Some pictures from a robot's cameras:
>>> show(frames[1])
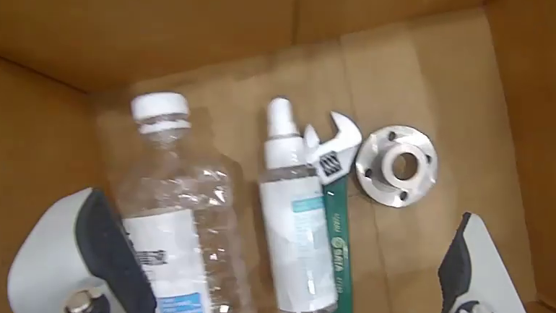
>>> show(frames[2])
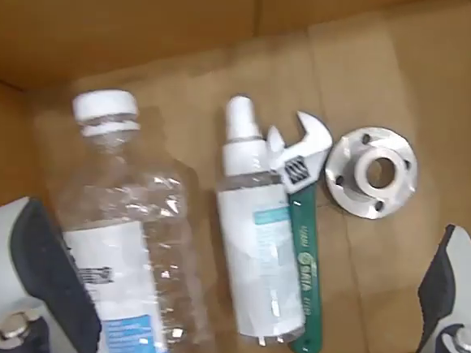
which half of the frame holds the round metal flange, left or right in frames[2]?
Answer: right
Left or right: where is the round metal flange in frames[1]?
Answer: right
